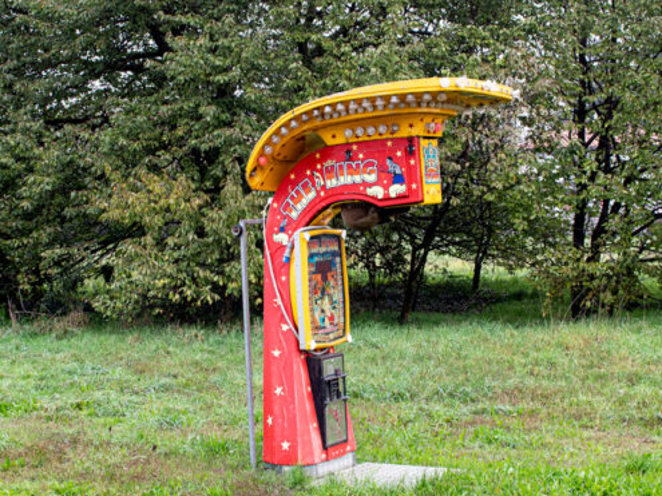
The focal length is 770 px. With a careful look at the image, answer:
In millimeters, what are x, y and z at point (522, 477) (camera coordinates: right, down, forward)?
(1413, 1699, 5734)

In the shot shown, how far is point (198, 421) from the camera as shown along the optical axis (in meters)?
7.98

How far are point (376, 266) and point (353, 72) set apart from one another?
536 centimetres

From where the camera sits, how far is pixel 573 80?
15031mm

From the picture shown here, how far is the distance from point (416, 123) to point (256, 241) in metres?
9.19

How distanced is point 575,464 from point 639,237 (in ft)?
32.0

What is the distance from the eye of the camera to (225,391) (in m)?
9.43

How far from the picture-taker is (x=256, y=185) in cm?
644

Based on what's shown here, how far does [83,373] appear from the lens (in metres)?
10.5

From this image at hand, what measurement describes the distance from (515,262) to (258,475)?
11.3 metres

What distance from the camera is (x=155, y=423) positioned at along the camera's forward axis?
789cm

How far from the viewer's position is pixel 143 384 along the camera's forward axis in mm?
9769

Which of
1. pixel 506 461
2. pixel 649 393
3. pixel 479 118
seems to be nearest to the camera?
pixel 506 461

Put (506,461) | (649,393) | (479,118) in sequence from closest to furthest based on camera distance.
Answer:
(506,461)
(649,393)
(479,118)

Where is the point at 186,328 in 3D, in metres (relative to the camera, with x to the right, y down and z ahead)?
(-2.68, 1.49, 14.35)

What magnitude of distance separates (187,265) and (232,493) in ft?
26.7

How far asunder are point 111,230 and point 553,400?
34.5 feet

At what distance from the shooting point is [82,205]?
15.1 meters

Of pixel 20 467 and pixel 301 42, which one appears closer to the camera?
pixel 20 467

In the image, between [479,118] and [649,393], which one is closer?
[649,393]

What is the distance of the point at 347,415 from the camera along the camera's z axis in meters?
6.44

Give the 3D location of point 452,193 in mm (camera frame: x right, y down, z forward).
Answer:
(2384, -1076, 15067)
